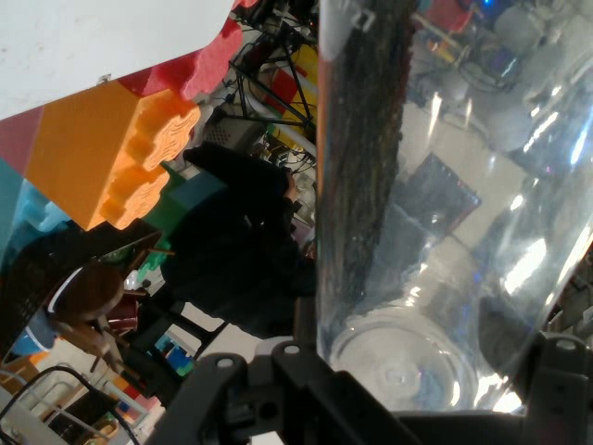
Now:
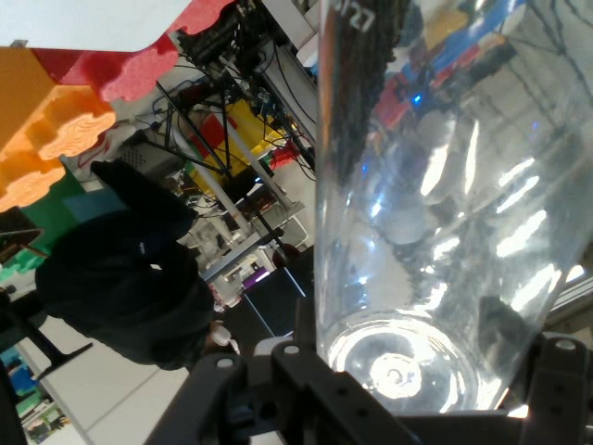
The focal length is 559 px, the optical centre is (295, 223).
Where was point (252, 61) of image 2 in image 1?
[306, 3]
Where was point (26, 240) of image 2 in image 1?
[151, 244]
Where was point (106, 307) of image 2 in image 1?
[234, 282]
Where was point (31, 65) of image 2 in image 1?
[114, 89]
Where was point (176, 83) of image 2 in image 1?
[238, 50]
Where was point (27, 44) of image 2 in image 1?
[110, 78]
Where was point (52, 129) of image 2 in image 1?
[148, 140]
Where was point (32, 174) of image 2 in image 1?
[142, 186]
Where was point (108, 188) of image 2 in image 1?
[204, 172]
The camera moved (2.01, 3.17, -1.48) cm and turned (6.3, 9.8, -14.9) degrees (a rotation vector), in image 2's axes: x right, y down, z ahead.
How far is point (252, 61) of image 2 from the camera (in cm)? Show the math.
Same point in image 1: (306, 3)
Lens distortion: small
With the camera's turn undone = (306, 3) rotated by (-6.3, -9.8, 14.9) degrees = (259, 68)
Disparity in x = 259 - 252 = 7 px, too small to triangulate
Depth by eye ≈ 182.3 cm
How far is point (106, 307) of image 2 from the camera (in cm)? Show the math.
Same point in image 1: (234, 282)
Lens distortion: small
With the camera's turn undone = (234, 282) rotated by (-6.3, -9.8, 14.9) degrees = (111, 316)
Disparity in y = 316 - 307 = 9 px, too small to triangulate
Depth by eye ≈ 197.4 cm
